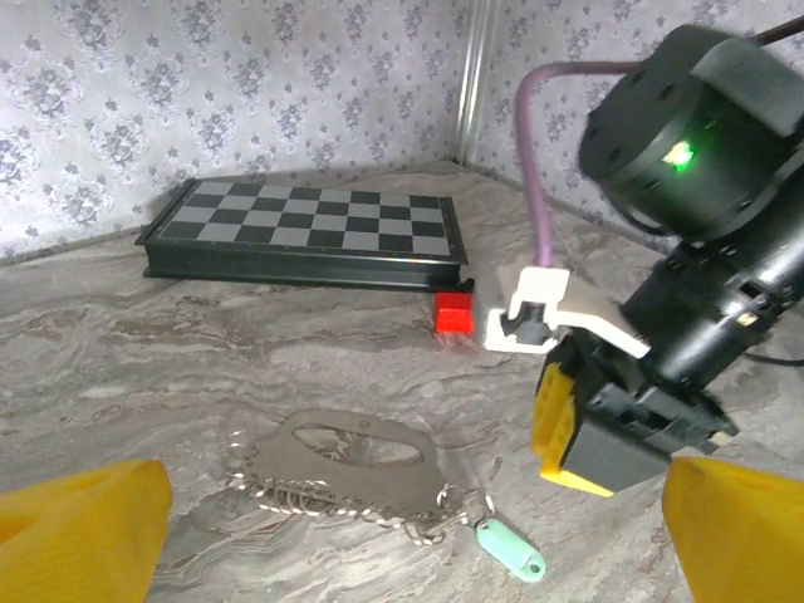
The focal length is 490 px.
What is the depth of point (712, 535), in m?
0.080
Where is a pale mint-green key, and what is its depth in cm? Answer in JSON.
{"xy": [498, 539], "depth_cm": 32.2}
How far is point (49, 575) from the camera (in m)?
0.065
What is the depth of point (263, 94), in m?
0.678
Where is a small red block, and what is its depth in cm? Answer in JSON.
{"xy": [454, 307], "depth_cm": 49.1}
